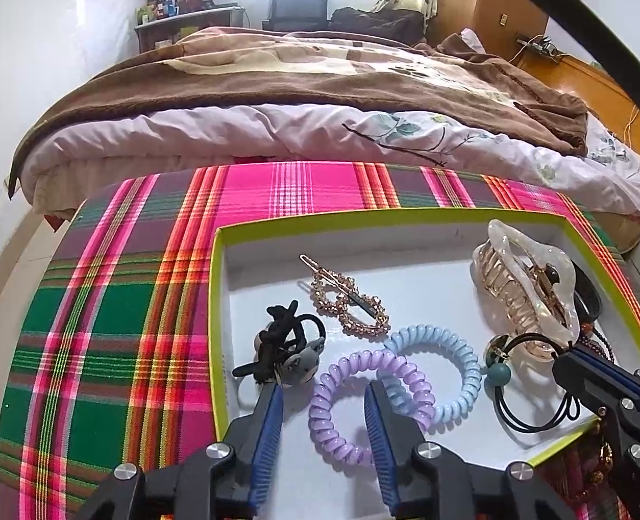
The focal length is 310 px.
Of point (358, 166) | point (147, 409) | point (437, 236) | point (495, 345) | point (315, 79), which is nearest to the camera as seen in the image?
point (147, 409)

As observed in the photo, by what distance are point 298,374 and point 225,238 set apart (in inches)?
3.35

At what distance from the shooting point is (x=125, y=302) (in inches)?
6.51

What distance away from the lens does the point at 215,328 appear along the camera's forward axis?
128mm

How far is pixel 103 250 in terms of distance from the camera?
0.194 metres

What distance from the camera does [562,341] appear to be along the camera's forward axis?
12.8cm

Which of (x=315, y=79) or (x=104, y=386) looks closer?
(x=104, y=386)

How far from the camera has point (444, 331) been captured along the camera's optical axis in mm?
155

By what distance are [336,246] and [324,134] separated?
1.215ft

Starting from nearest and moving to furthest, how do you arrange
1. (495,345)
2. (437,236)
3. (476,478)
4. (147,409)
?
(476,478), (147,409), (495,345), (437,236)

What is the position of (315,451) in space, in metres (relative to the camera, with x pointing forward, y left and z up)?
(0.117, 0.002, -0.082)

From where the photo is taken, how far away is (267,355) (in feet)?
0.408

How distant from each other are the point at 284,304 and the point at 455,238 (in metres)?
0.125

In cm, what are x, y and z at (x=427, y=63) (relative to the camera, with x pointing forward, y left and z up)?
(116.6, -47.0, 91.9)

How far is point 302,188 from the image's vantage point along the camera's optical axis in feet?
0.824

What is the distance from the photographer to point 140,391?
129mm

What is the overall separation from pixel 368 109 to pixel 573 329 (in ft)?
1.772

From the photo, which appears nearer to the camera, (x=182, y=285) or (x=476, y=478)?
(x=476, y=478)

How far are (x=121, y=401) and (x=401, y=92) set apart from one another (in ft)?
2.656

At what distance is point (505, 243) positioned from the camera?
0.161 meters

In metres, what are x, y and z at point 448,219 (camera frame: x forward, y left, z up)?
(0.195, -0.084, 0.029)

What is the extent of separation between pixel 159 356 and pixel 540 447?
0.698 ft

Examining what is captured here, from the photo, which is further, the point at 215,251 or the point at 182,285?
the point at 182,285
